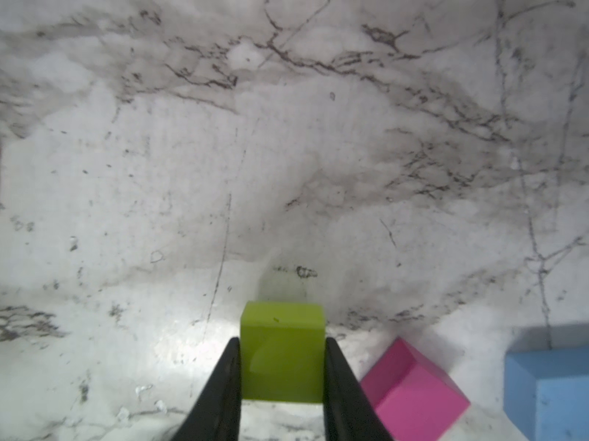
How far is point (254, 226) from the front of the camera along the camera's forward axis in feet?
0.339

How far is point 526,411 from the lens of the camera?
10.9cm

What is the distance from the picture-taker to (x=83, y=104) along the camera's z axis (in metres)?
0.094

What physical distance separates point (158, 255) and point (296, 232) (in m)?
0.060

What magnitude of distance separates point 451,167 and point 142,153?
0.126 meters

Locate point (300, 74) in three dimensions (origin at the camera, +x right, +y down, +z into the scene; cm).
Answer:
(0.2, -5.4, 9.5)

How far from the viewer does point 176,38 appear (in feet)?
0.299

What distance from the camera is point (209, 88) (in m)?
0.094

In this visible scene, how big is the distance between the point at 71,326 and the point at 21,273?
3.0 cm

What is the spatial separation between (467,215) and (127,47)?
150mm

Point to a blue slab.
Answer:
[584,390]

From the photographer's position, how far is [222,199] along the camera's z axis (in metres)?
0.101

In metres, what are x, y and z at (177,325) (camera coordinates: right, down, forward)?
(-0.052, 0.044, 0.109)

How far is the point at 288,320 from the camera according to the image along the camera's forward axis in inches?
3.48

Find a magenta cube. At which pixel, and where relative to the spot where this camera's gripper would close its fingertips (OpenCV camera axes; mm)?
[414,384], offset (52, 13, 4)

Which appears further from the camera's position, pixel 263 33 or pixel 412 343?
pixel 412 343

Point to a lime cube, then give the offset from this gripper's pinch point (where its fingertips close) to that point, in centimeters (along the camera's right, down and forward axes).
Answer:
(282, 366), offset (0.1, 0.0, -0.9)

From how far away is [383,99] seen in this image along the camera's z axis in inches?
3.81
